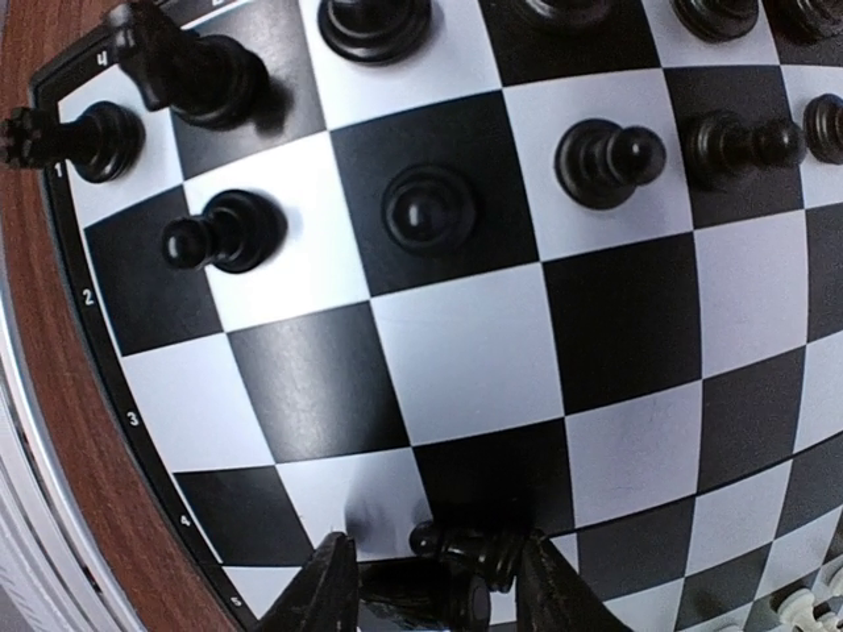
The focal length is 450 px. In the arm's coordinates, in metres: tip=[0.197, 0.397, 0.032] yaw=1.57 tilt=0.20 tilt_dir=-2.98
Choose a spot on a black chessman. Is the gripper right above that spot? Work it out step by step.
Black chessman: pixel (208, 79)
Spot straight below the gripper: (435, 552)
Offset right in the picture ≈ -0.035 m
Offset up in the picture ≈ 0.098 m
Picture right, in the arm's axes = (cos(yaw), sin(yaw)) = (cos(1.57), sin(1.57)) = (0.001, 1.000)
Picture up, in the arm's axes = (-sin(yaw), cos(yaw)) = (-1.000, 0.001)
Move = offset right × picture right + offset up × picture up = -0.035 × (0.001, 1.000) + 0.098 × (-1.000, 0.001) = (-0.098, -0.035) m
Goal = tip + move = (0.197, 0.397) + (-0.098, -0.035) = (0.099, 0.362) m
Length of the move = √((-0.098)² + (-0.035)²) = 0.104 m
Lined up (within 0.02 m)? 0.104 ≥ 0.02, so no
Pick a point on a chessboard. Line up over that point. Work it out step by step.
Chessboard: pixel (619, 375)
Spot straight below the gripper: (435, 552)
Offset right in the picture ≈ 0.037 m
Offset up in the picture ≈ 0.043 m
Picture right, in the arm's axes = (cos(yaw), sin(yaw)) = (cos(1.57), sin(1.57)) = (0.001, 1.000)
Picture up, in the arm's axes = (-sin(yaw), cos(yaw)) = (-1.000, 0.001)
Move = offset right × picture right + offset up × picture up = 0.037 × (0.001, 1.000) + 0.043 × (-1.000, 0.001) = (-0.043, 0.037) m
Goal = tip + move = (0.197, 0.397) + (-0.043, 0.037) = (0.154, 0.434) m
Length of the move = √((-0.043)² + 0.037²) = 0.057 m
Lined up to begin with (within 0.02 m)? 0.057 ≥ 0.02, so no
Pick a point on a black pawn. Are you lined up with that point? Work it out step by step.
Black pawn: pixel (239, 231)
Spot straight below the gripper: (435, 552)
Offset right in the picture ≈ -0.032 m
Offset up in the picture ≈ 0.072 m
Picture right, in the arm's axes = (cos(yaw), sin(yaw)) = (cos(1.57), sin(1.57)) = (0.001, 1.000)
Picture up, in the arm's axes = (-sin(yaw), cos(yaw)) = (-1.000, 0.001)
Move = offset right × picture right + offset up × picture up = -0.032 × (0.001, 1.000) + 0.072 × (-1.000, 0.001) = (-0.072, -0.032) m
Goal = tip + move = (0.197, 0.397) + (-0.072, -0.032) = (0.125, 0.365) m
Length of the move = √((-0.072)² + (-0.032)²) = 0.079 m
Lined up (within 0.02 m)? 0.079 ≥ 0.02, so no
